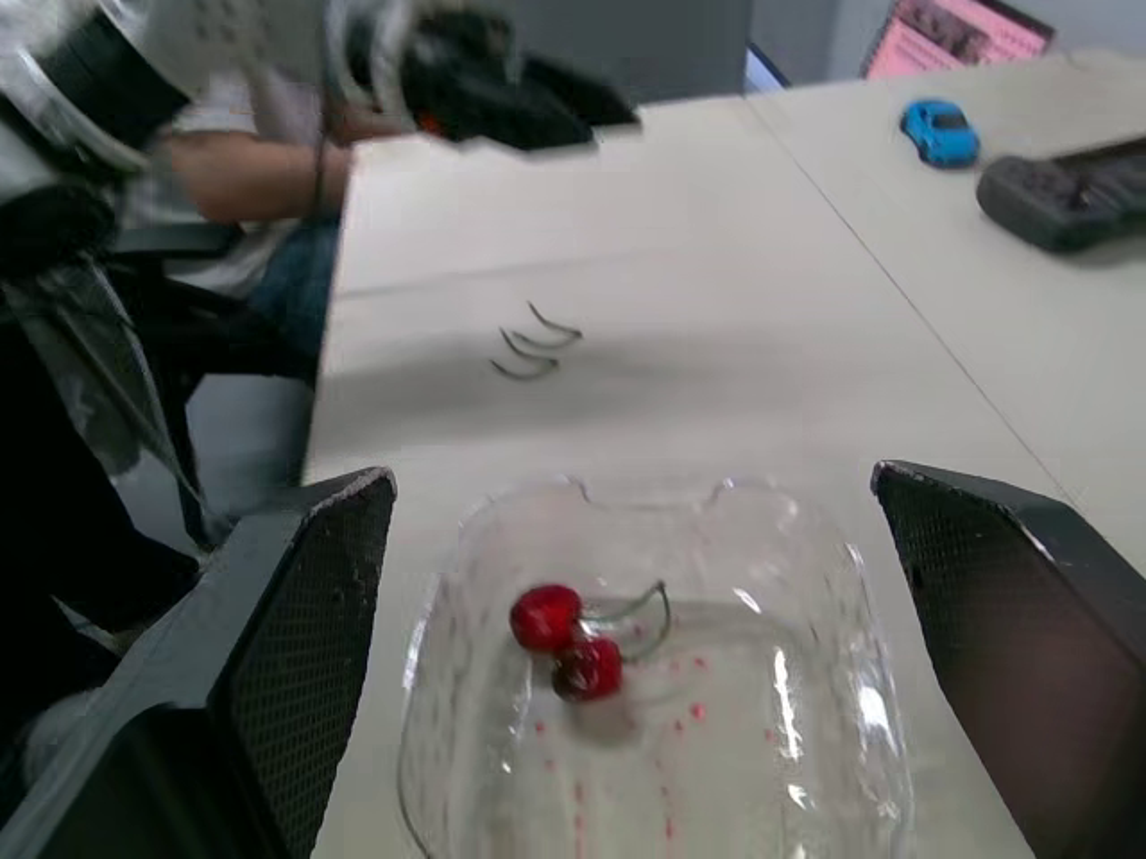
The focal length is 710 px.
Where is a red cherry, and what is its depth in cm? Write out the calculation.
Position in the image: (547, 612)
Opposite edges: (511, 619), (577, 619)
Apparent size = 577 - 511 = 66 px
True size ≈ 2.8 cm
Distance = focal length × true size / apparent size = 710 × 2.8 / 66 = 30.1 cm
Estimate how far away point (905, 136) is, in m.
0.635
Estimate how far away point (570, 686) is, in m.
0.283
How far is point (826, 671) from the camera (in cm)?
29.2
